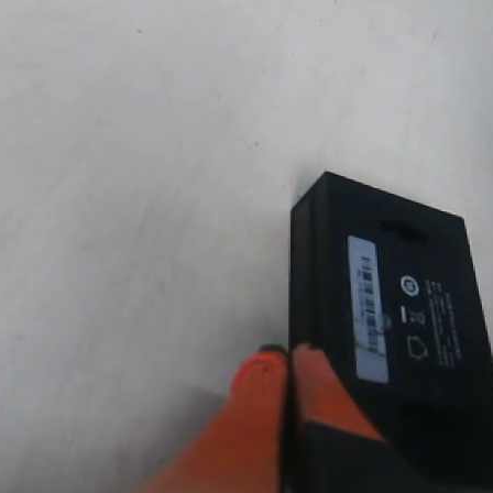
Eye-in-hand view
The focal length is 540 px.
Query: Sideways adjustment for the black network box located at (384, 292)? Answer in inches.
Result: I'd say 0.9 inches to the right.
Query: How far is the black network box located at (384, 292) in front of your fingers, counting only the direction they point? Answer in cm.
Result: 2.7 centimetres in the pointing direction.
